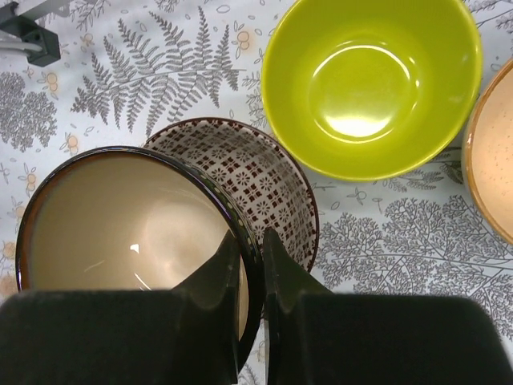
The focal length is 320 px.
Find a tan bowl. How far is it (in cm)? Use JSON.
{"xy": [489, 135], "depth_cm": 19.0}
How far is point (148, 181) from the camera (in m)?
0.16
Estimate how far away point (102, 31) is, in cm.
26.3
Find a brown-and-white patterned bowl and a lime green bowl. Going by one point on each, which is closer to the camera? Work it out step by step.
Brown-and-white patterned bowl: pixel (255, 170), depth ≈ 15.0 cm
Lime green bowl: pixel (371, 82), depth ≈ 20.5 cm
Compare the depths: 15.0 < 20.5
Answer: brown-and-white patterned bowl
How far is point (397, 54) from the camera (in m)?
0.20
